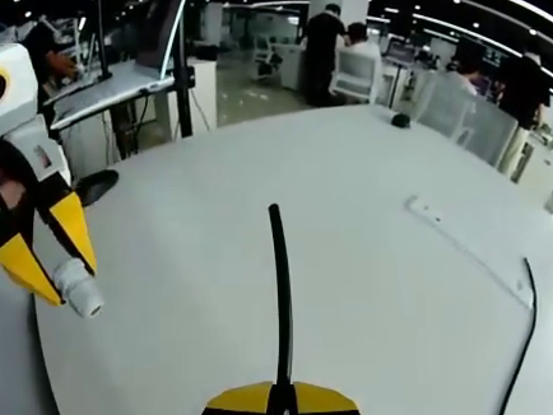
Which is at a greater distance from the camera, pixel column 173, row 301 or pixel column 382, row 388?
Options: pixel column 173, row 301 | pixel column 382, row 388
pixel column 173, row 301
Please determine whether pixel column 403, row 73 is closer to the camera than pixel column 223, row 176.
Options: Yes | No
No
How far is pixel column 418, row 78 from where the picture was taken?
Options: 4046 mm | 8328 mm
4046 mm
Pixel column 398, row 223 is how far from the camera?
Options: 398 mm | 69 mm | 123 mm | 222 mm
398 mm
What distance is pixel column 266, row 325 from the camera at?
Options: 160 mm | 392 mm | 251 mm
251 mm
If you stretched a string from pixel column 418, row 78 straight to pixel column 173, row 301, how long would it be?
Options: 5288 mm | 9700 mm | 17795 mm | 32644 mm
5288 mm
